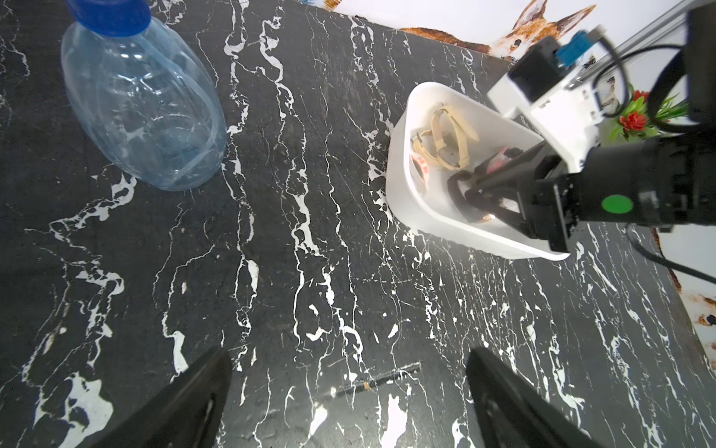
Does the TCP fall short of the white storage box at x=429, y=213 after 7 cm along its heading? Yes
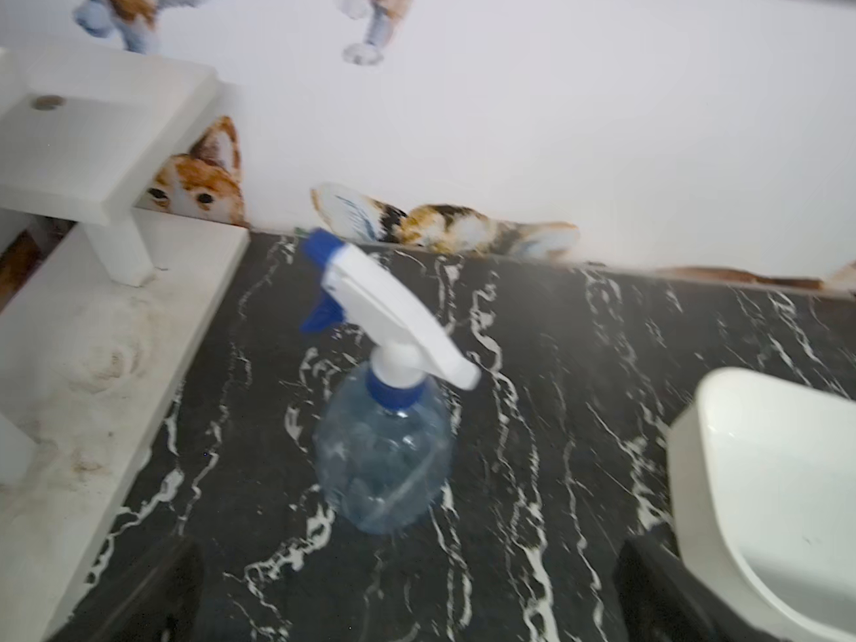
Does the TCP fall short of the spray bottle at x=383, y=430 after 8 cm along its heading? Yes
